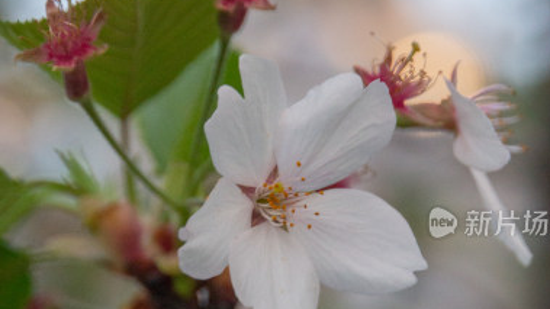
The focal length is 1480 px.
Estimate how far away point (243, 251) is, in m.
0.177
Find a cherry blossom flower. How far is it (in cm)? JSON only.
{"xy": [296, 200], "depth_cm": 19.0}
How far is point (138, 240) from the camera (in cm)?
21.0
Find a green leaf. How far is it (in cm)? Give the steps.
Location: (137, 38)
Edge pixels: (21, 50), (215, 18)
Apparent span = sqrt((215 - 21)^2 + (50 - 18)^2) = 197 px
Actual span ≈ 2.5 cm
Depth = focal length * actual span / apparent span = 1480 * 2.5 / 197 = 18.8 cm
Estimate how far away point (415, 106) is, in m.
0.195
